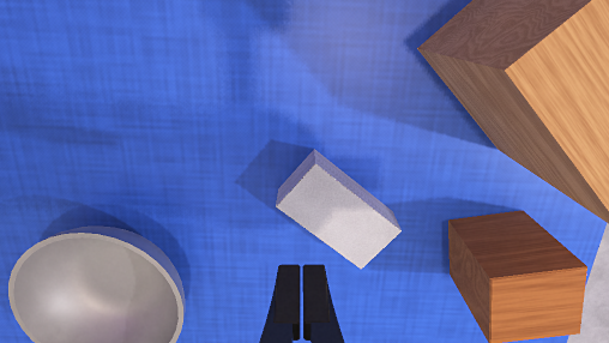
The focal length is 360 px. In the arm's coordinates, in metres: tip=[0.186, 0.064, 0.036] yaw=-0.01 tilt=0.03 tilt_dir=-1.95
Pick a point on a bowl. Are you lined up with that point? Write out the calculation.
Bowl: pixel (98, 299)
Where the gripper would land: (302, 192)
Error right in the picture: about -0.134 m
Error up in the picture: about -0.086 m
Picture right, in the arm's axes = (cos(yaw), sin(yaw)) = (cos(-0.01), sin(-0.01)) = (1.000, -0.010)
Picture up, in the arm's axes = (-sin(yaw), cos(yaw)) = (0.010, 1.000)
Move = error right * picture right + error up * picture up = -0.134 * (1.000, -0.010) + (-0.086) * (0.010, 1.000) = (-0.135, -0.085) m
Target = tip + move = (0.186, 0.064) + (-0.135, -0.085) = (0.051, -0.021) m
Length of the move = sqrt((-0.135)^2 + (-0.085)^2) = 0.160 m
Lined up (within 0.02 m)? 0.160 >= 0.02, so no
